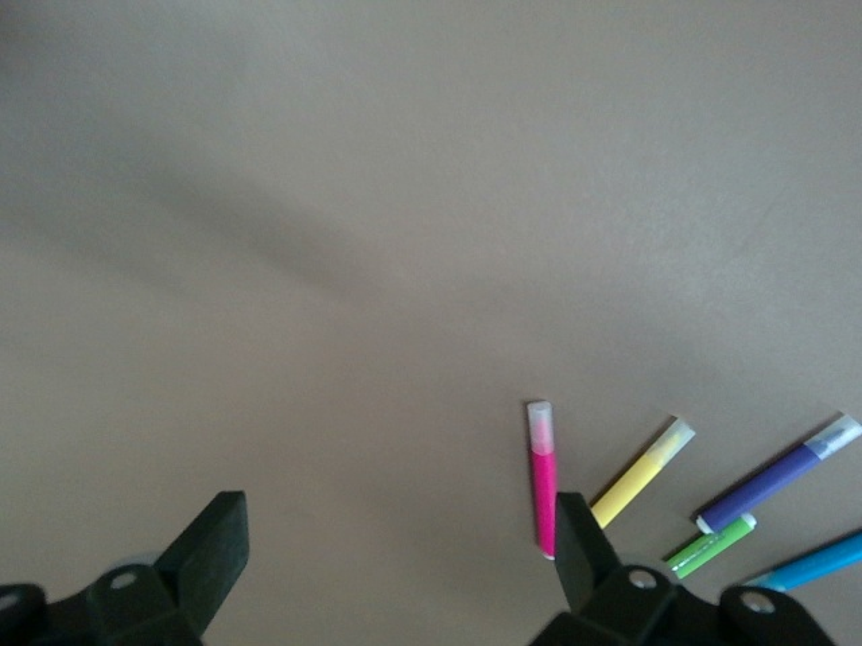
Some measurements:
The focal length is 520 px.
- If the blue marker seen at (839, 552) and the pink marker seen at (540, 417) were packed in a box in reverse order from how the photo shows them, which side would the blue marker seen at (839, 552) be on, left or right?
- Left
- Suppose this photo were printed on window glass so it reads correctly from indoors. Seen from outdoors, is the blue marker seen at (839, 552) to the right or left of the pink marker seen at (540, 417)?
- Left
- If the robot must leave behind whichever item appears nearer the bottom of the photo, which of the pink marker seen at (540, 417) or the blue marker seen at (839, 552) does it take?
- The pink marker
